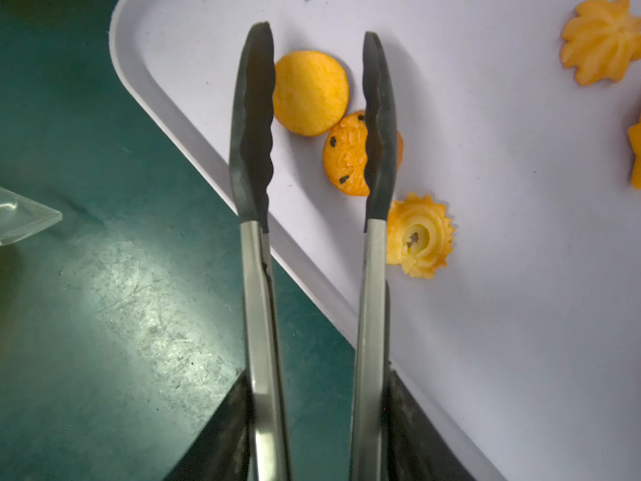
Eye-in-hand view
depth reading for pixel 486,122:
152 millimetres.
pixel 128,355 camera range:
150 millimetres.
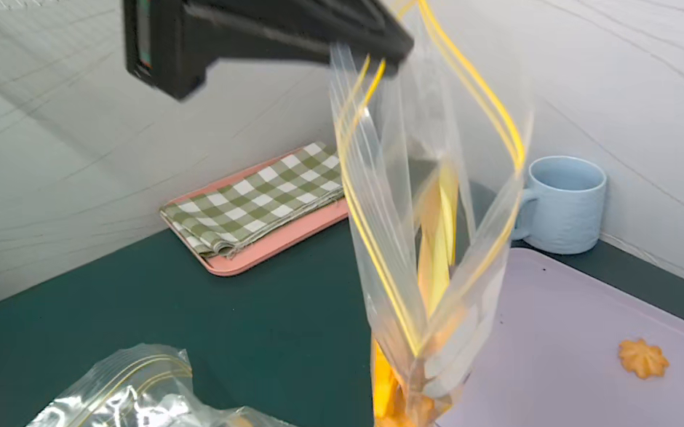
depth reading for pixel 364,268:
171 millimetres.
pixel 583,102 camera range:
626 millimetres.
